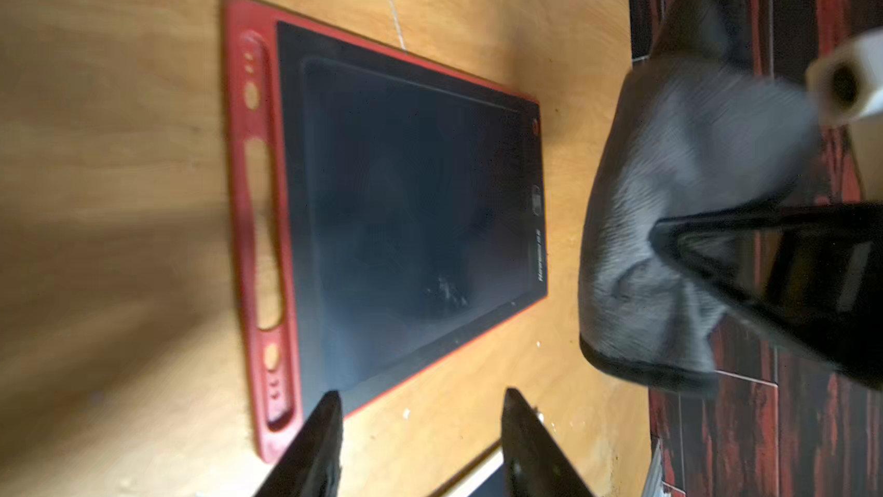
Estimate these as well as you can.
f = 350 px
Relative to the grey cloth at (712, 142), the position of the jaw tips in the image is lower.
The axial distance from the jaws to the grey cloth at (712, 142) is 0.09 meters.
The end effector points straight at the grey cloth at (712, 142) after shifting 0.13 meters right and 0.04 meters up.
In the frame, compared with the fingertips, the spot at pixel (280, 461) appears lower.
